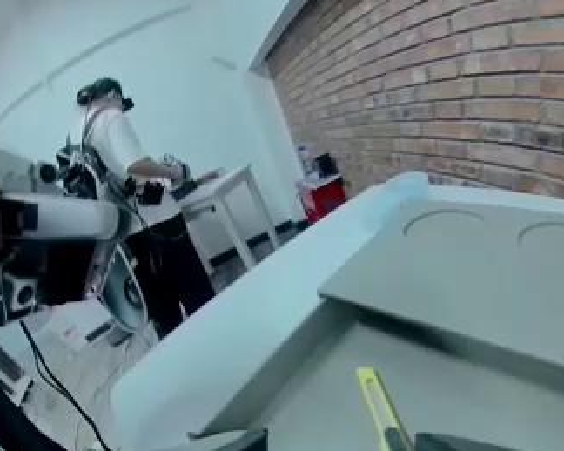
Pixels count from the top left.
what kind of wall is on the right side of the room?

it's a brick wall with brownish bricks.

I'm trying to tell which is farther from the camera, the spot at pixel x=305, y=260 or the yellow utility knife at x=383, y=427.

The spot at pixel x=305, y=260

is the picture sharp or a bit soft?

it's a bit soft and blurry, without much fine detail.

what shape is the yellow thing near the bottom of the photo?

it's long and narrow, like a thin strip.

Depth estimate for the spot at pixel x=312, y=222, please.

1.973 meters

